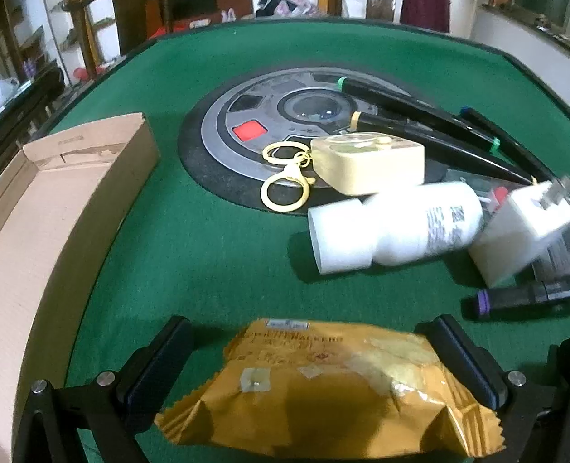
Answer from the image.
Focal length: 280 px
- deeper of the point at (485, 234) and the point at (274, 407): The point at (485, 234).
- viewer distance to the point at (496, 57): 36 centimetres.
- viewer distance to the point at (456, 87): 25 centimetres.
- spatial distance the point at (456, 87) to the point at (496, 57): 32 centimetres.
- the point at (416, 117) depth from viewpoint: 19 centimetres.
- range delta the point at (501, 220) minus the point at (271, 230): -5 centimetres.
